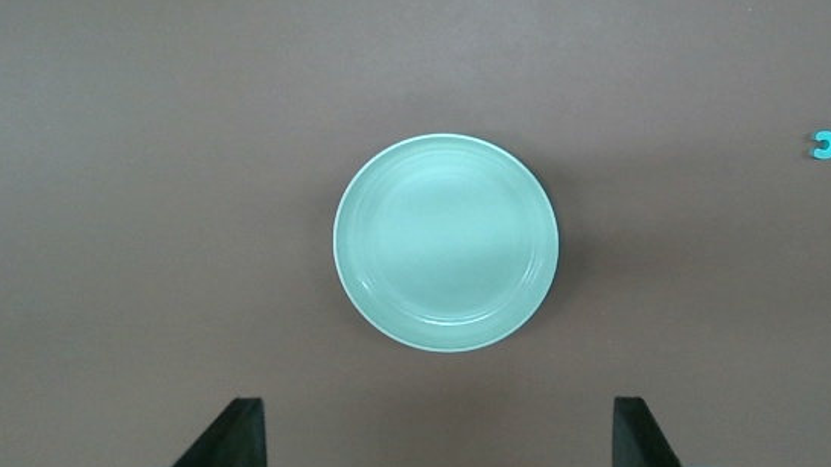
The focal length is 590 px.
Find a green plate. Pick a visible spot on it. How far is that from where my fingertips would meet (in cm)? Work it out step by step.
Where the fingertips would meet: pixel (441, 410), depth ~ 16.4 cm
Green plate: pixel (445, 222), depth ~ 53.3 cm
Forward = object depth - fingertip depth = 53.3 - 16.4 = 36.9 cm
Right of the fingertips ~ -1.9 cm
Down from the fingertips ~ -3.0 cm
Straight-line distance = sqrt(forward**2 + right**2 + down**2) = sqrt(36.9**2 + (-1.9)**2 + (-3.0)**2) = 37.1 cm
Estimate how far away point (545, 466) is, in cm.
57.4
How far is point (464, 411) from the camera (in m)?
0.568
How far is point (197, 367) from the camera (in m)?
0.572
